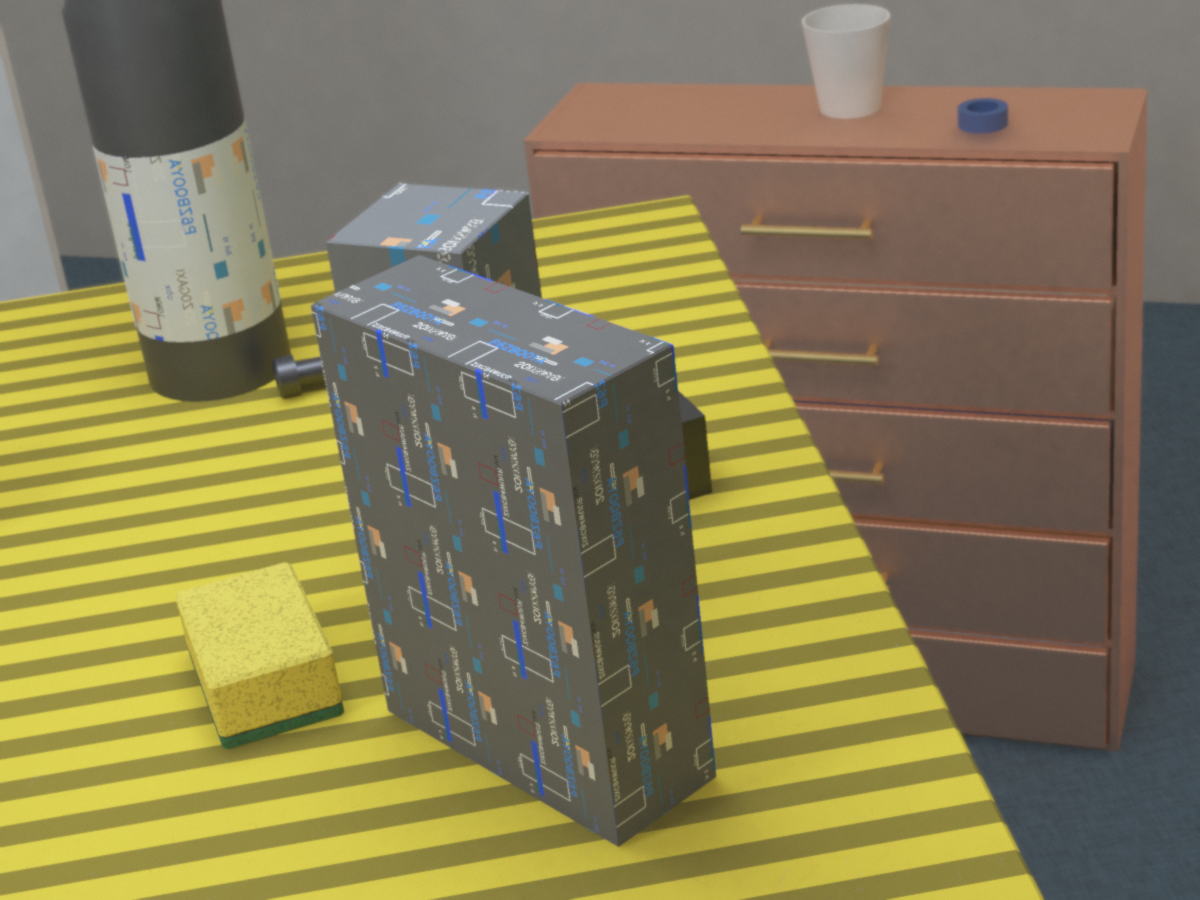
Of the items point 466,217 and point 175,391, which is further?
point 175,391

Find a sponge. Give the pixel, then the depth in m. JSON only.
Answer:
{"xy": [259, 655], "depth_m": 0.933}

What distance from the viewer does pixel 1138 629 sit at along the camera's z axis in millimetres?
2567

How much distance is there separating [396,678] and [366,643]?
2.93 inches

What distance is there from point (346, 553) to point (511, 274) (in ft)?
0.642

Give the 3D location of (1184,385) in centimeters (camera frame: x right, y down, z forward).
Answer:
(86.5, -9.5, 309.3)

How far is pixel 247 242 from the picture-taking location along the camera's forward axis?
121.6 centimetres

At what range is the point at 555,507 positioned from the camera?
77.8 centimetres

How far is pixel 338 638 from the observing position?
1.004 meters

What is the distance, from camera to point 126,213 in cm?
119.3

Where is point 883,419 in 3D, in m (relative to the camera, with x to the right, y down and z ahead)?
(0.303, -0.033, 2.236)

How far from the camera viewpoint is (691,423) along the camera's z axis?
1063 millimetres

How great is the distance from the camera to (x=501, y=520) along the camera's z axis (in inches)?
31.85

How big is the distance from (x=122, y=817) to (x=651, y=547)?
27.2cm

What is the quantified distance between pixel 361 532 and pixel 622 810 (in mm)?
165

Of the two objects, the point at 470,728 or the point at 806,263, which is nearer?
the point at 470,728

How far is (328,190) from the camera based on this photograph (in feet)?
12.276

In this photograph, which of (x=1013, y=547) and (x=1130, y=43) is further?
(x=1130, y=43)
